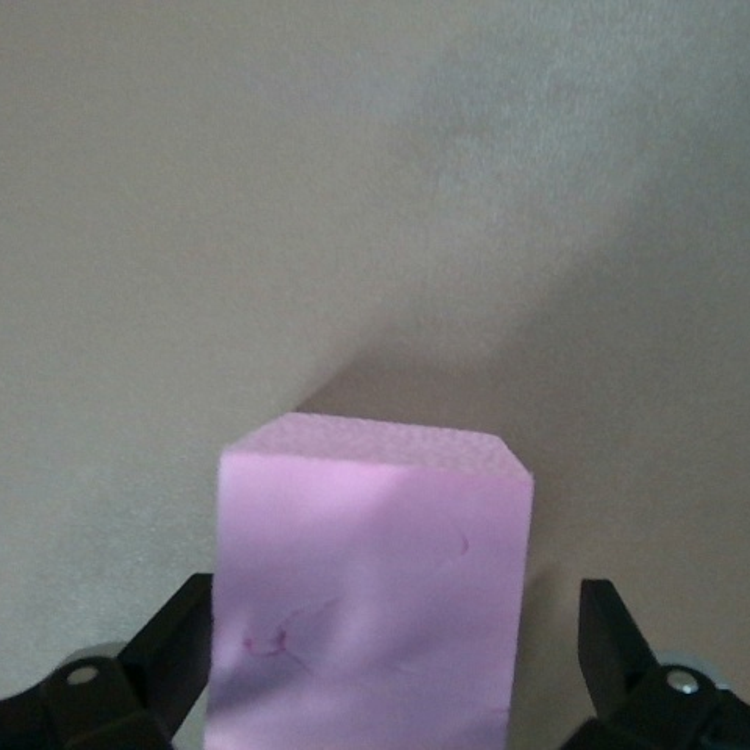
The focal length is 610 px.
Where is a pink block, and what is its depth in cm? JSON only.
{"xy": [371, 538], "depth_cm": 11.4}
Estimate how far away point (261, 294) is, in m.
0.169
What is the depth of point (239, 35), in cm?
16.4
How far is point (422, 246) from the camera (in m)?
0.169
